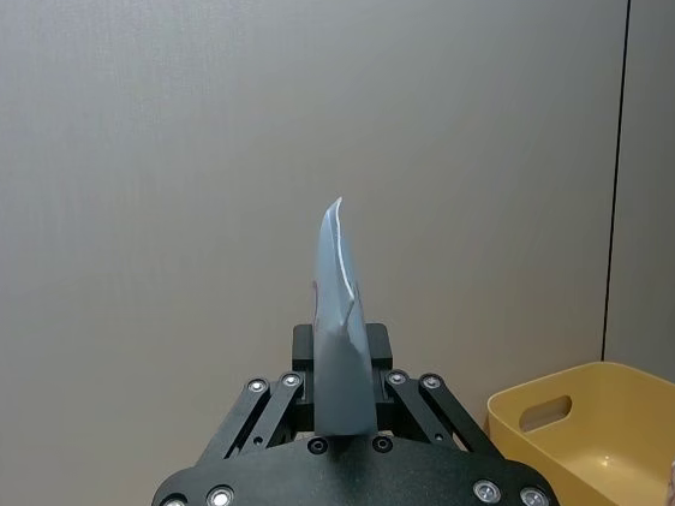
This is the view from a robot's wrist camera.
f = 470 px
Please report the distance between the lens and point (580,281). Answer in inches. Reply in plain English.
Around 20.7 inches.

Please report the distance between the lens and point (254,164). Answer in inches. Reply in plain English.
Around 13.8 inches.

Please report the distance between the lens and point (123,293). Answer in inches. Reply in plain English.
Around 12.9 inches.

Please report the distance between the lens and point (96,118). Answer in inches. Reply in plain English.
Around 11.9 inches.

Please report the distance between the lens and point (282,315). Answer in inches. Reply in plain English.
Around 15.1 inches.

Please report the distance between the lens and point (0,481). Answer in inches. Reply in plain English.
Around 12.5 inches.

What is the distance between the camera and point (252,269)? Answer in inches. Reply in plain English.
I'd say 14.4 inches.

